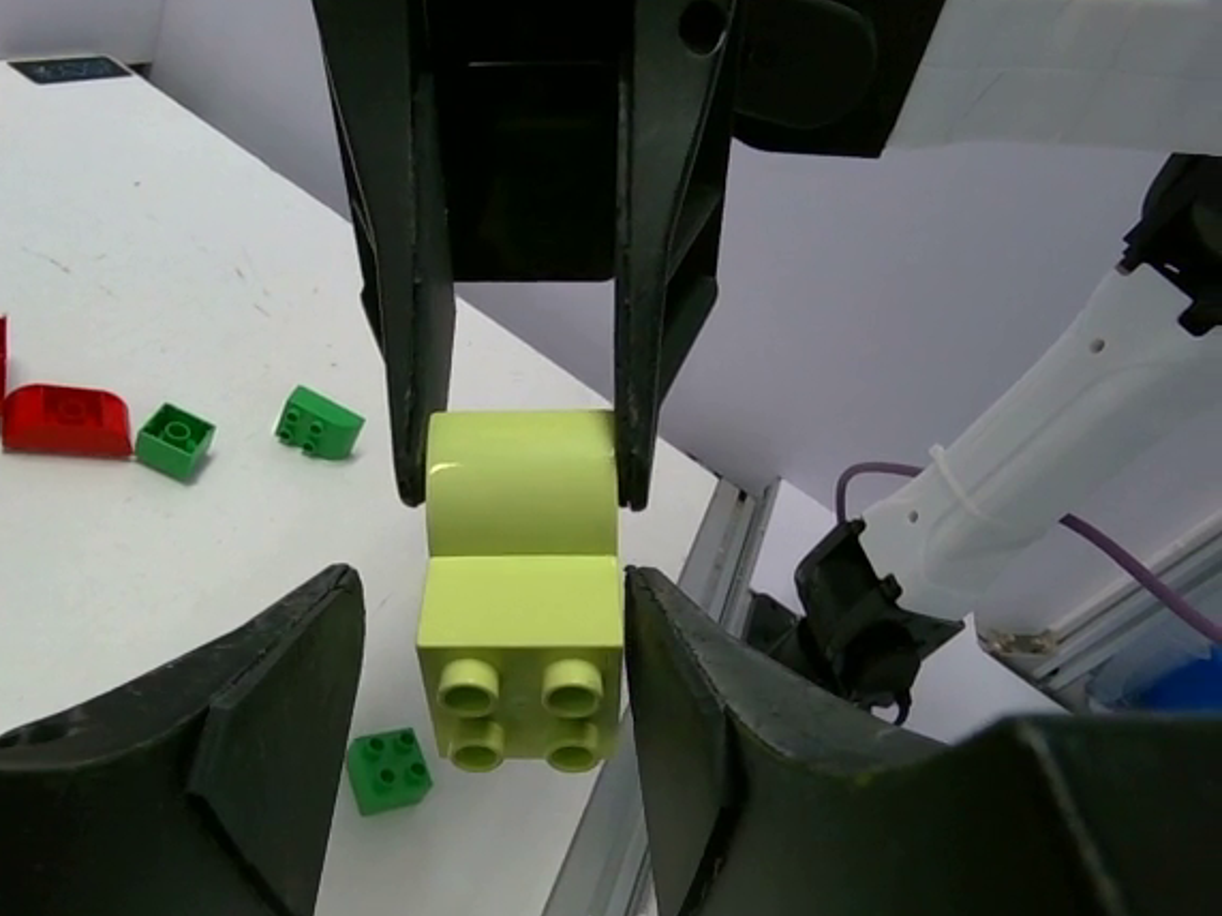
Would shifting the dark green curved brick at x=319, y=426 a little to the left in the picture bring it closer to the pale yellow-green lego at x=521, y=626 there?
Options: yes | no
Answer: no
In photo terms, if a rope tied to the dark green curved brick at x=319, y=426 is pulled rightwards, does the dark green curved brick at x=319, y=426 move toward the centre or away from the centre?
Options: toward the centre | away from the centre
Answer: toward the centre
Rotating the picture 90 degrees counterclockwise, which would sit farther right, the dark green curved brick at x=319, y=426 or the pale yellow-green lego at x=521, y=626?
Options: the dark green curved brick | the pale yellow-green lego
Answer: the pale yellow-green lego
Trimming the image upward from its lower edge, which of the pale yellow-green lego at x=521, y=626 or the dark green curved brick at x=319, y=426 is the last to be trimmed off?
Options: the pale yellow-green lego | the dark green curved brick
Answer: the dark green curved brick
